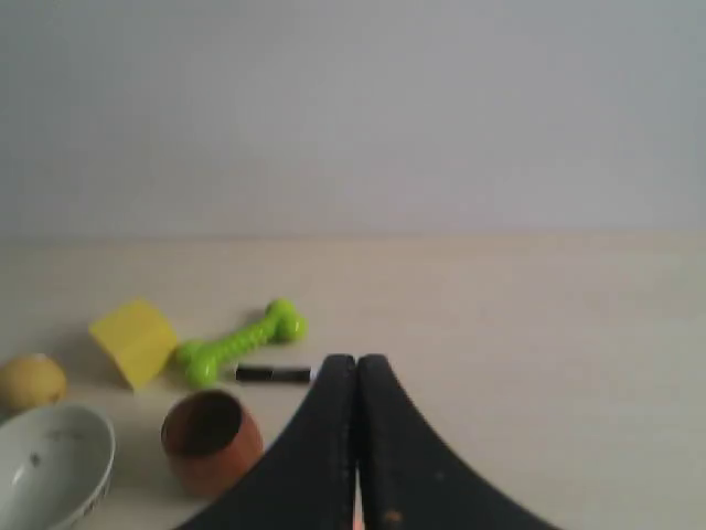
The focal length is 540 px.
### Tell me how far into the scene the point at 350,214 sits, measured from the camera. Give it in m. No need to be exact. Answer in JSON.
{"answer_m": 0.70}

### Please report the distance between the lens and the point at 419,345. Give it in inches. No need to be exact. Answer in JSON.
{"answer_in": 23}

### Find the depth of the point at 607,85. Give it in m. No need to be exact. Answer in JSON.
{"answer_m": 0.56}

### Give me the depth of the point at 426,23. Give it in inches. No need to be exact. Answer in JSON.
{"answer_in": 21}

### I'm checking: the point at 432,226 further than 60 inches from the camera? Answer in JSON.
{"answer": false}

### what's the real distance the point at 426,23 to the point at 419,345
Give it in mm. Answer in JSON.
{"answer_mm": 322}

